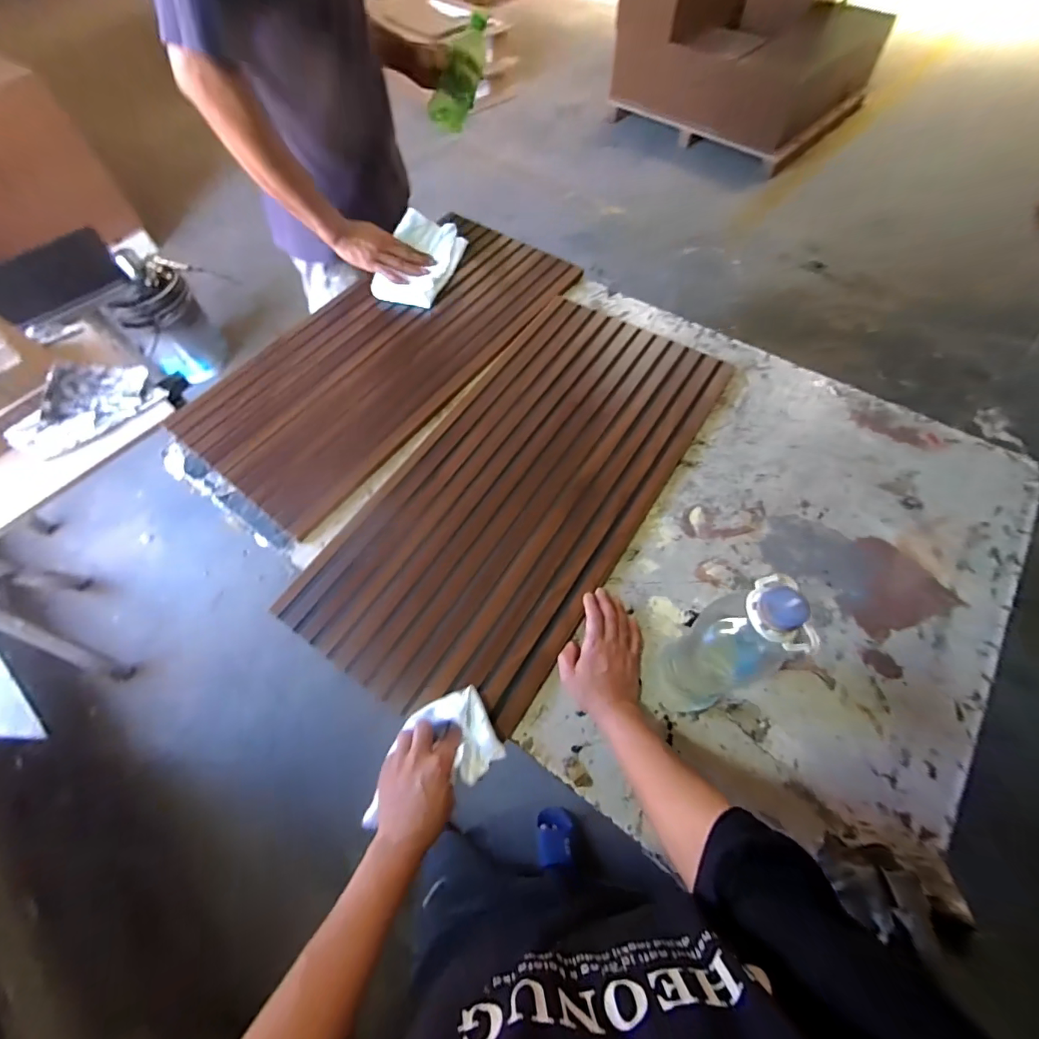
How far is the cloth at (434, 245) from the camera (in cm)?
94.2
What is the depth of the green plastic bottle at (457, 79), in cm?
100.6
